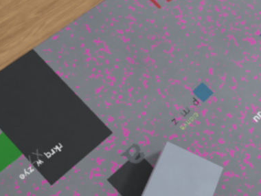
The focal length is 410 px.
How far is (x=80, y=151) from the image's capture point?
0.370 metres

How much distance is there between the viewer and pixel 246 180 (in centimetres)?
37.4

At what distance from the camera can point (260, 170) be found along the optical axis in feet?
1.243

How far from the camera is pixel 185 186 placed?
338mm

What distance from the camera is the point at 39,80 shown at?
0.392m

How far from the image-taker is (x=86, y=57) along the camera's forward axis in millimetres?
406
